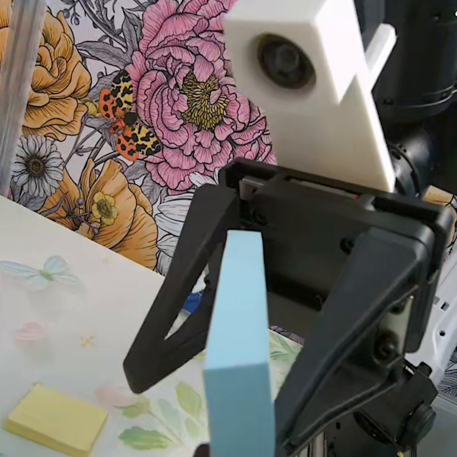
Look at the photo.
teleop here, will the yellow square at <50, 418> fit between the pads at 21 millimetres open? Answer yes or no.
No.
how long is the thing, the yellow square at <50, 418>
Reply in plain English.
My estimate is 79 millimetres.
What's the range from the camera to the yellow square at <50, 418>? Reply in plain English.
The depth is 379 millimetres.
